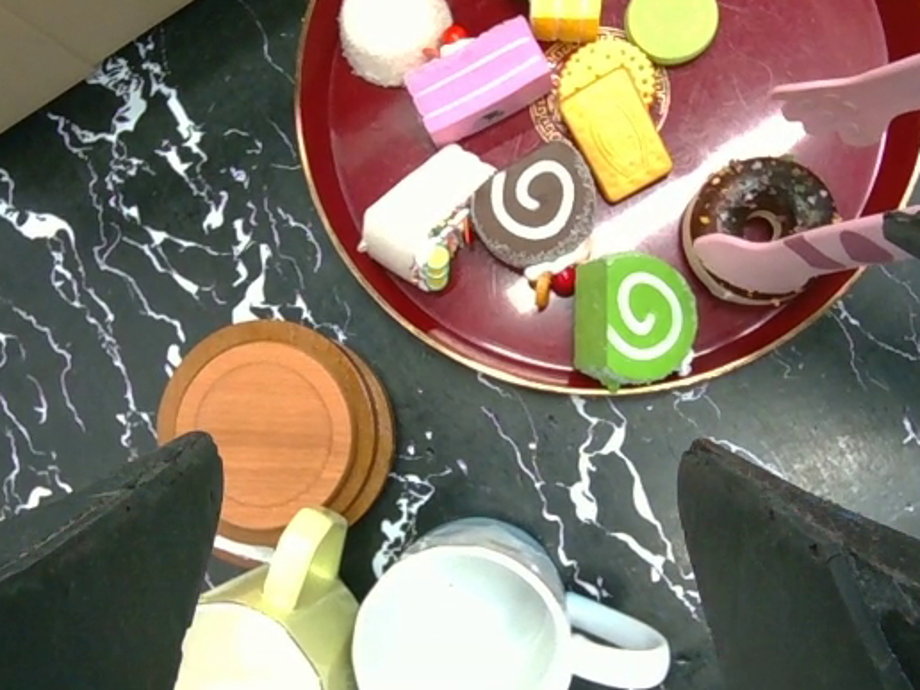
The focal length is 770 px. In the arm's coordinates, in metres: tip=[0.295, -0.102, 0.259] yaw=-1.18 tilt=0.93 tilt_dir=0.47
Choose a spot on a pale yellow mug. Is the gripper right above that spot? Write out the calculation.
Pale yellow mug: at (264, 689)
Where the gripper would land: (504, 416)
Gap right in the image: about -0.086 m
Gap up in the image: about -0.100 m
Image right, in the arm's axes = (cos(yaw), sin(yaw)) = (cos(-1.18), sin(-1.18)) = (0.381, -0.925)
Image up, in the arm's axes = (-sin(yaw), cos(yaw)) = (0.925, 0.381)
Move = gap right * image right + gap up * image up = -0.086 * (0.381, -0.925) + (-0.100) * (0.925, 0.381) = (-0.125, 0.041) m
Goal = tip + move = (0.295, -0.102) + (-0.125, 0.041) = (0.170, -0.061) m
Length of the move = sqrt((-0.125)^2 + 0.041^2) = 0.132 m
Lined up (within 0.02 m)? 0.132 >= 0.02, so no
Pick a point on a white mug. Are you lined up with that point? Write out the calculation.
White mug: at (469, 646)
Where the gripper would land: (504, 416)
Gap right in the image: about -0.012 m
Gap up in the image: about -0.097 m
Image right, in the arm's axes = (cos(yaw), sin(yaw)) = (cos(-1.18), sin(-1.18)) = (0.381, -0.925)
Image up, in the arm's axes = (-sin(yaw), cos(yaw)) = (0.925, 0.381)
Move = gap right * image right + gap up * image up = -0.012 * (0.381, -0.925) + (-0.097) * (0.925, 0.381) = (-0.094, -0.026) m
Goal = tip + move = (0.295, -0.102) + (-0.094, -0.026) = (0.201, -0.128) m
Length of the move = sqrt((-0.094)^2 + (-0.026)^2) = 0.098 m
Lined up (within 0.02 m)? 0.098 >= 0.02, so no
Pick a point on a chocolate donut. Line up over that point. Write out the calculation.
Chocolate donut: at (763, 189)
Where the gripper would land: (504, 416)
Gap right in the image: about 0.119 m
Gap up in the image: about 0.105 m
Image right, in the arm's axes = (cos(yaw), sin(yaw)) = (cos(-1.18), sin(-1.18)) = (0.381, -0.925)
Image up, in the arm's axes = (-sin(yaw), cos(yaw)) = (0.925, 0.381)
Move = gap right * image right + gap up * image up = 0.119 * (0.381, -0.925) + 0.105 * (0.925, 0.381) = (0.142, -0.070) m
Goal = tip + move = (0.295, -0.102) + (0.142, -0.070) = (0.437, -0.172) m
Length of the move = sqrt(0.142^2 + (-0.070)^2) = 0.158 m
Lined up already (within 0.02 m)? 0.158 >= 0.02, so no
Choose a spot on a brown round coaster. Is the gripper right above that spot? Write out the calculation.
Brown round coaster: at (264, 391)
Where the gripper would land: (504, 416)
Gap right in the image: about -0.113 m
Gap up in the image: about 0.013 m
Image right, in the arm's axes = (cos(yaw), sin(yaw)) = (cos(-1.18), sin(-1.18)) = (0.381, -0.925)
Image up, in the arm's axes = (-sin(yaw), cos(yaw)) = (0.925, 0.381)
Move = gap right * image right + gap up * image up = -0.113 * (0.381, -0.925) + 0.013 * (0.925, 0.381) = (-0.031, 0.109) m
Goal = tip + move = (0.295, -0.102) + (-0.031, 0.109) = (0.264, 0.007) m
Length of the move = sqrt((-0.031)^2 + 0.109^2) = 0.113 m
Lined up (within 0.02 m)? 0.113 >= 0.02, so no
